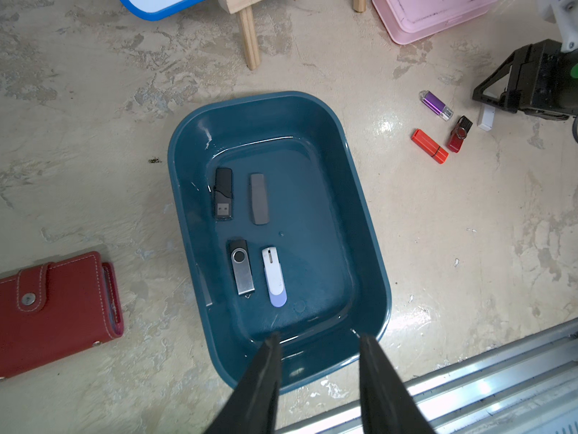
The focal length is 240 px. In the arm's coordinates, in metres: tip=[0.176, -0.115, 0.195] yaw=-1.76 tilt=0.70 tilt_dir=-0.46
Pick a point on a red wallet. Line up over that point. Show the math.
Red wallet: at (50, 315)
Where the gripper would land: (288, 294)
Gap right in the picture ≈ -0.205 m
Gap up in the picture ≈ -0.012 m
Picture right, in the arm's axes = (cos(yaw), sin(yaw)) = (cos(-1.76), sin(-1.76)) = (-0.188, -0.982)
Picture up, in the arm's axes = (-sin(yaw), cos(yaw)) = (0.982, -0.188)
Move = gap right × picture right + gap up × picture up = -0.205 × (-0.188, -0.982) + (-0.012) × (0.982, -0.188) = (0.027, 0.204) m
New position = tip + move = (0.176, -0.115) + (0.027, 0.204) = (0.203, 0.089) m
Distance to move = √(0.027² + 0.204²) = 0.206 m
Lined up to begin with (within 0.02 m)? 0.206 ≥ 0.02, so no
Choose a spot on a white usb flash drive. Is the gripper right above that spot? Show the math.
White usb flash drive: at (487, 118)
Where the gripper would land: (288, 294)
Gap right in the picture ≈ 0.293 m
Gap up in the picture ≈ 0.234 m
Picture right, in the arm's axes = (cos(yaw), sin(yaw)) = (cos(-1.76), sin(-1.76)) = (-0.188, -0.982)
Picture up, in the arm's axes = (-sin(yaw), cos(yaw)) = (0.982, -0.188)
Move = gap right × picture right + gap up × picture up = 0.293 × (-0.188, -0.982) + 0.234 × (0.982, -0.188) = (0.175, -0.332) m
New position = tip + move = (0.176, -0.115) + (0.175, -0.332) = (0.351, -0.447) m
Distance to move = √(0.175² + (-0.332)²) = 0.375 m
Lined up (within 0.02 m)? 0.375 ≥ 0.02, so no
